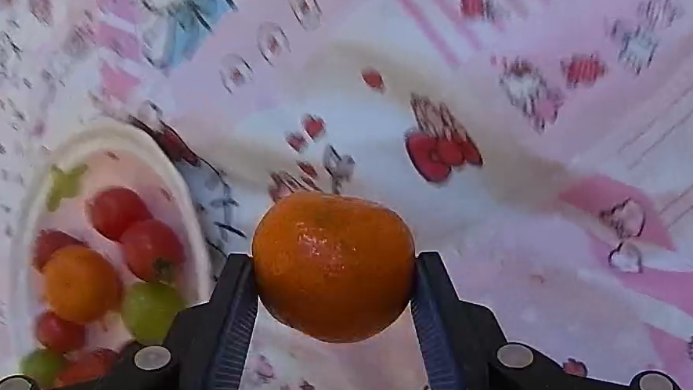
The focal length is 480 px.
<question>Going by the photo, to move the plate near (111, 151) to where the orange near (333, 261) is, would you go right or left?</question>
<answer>right</answer>
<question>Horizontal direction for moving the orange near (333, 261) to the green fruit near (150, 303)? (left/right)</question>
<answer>left</answer>
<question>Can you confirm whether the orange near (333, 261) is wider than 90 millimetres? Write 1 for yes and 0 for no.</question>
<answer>0</answer>
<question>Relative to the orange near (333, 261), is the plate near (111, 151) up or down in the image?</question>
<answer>up</answer>
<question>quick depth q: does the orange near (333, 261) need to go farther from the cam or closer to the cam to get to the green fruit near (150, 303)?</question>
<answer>farther</answer>
